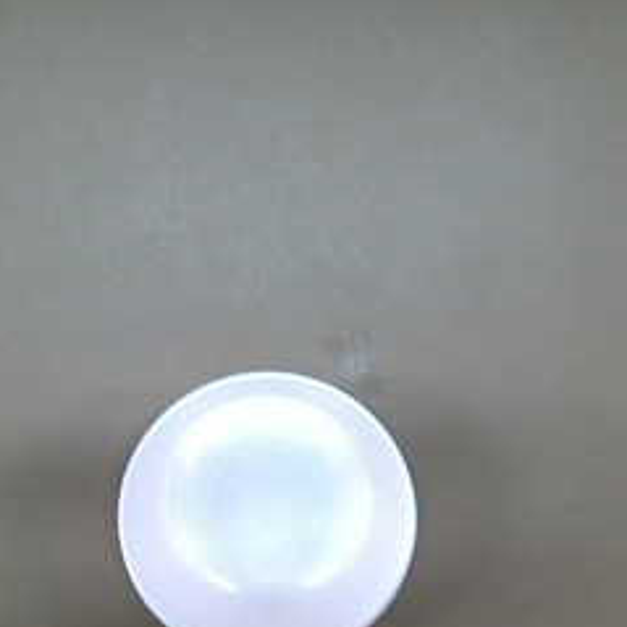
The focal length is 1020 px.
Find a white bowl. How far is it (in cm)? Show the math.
Position in the image: (266, 497)
Edges: (119, 519), (415, 519)
Apparent span = 415 - 119 = 296 px
Real span ~ 12.8 cm
Depth = focal length * real span / apparent span = 1020 * 12.8 / 296 = 44.1 cm
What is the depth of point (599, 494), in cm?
46.1
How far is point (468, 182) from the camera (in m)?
0.437
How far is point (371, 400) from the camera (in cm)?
45.2
